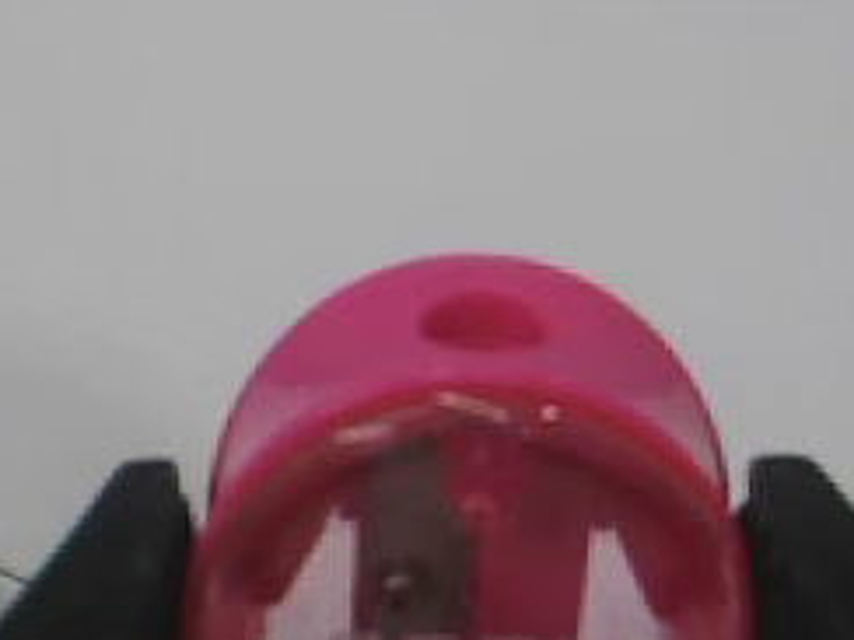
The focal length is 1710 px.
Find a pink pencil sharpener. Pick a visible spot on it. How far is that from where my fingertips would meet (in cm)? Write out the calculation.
Where the fingertips would meet: at (455, 507), depth ≈ 12.1 cm
Pink pencil sharpener: at (470, 634), depth ≈ 10.1 cm
Ahead = object depth - fingertip depth = 10.1 - 12.1 = -2.0 cm
Right of the fingertips ≈ 0.1 cm
Down from the fingertips ≈ 0.3 cm
Distance = sqrt(ahead^2 + right^2 + down^2) = sqrt((-2.0)^2 + 0.1^2 + 0.3^2) = 2.0 cm
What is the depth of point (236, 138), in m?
0.546
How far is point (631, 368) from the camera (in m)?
0.106
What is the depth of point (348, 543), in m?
0.101
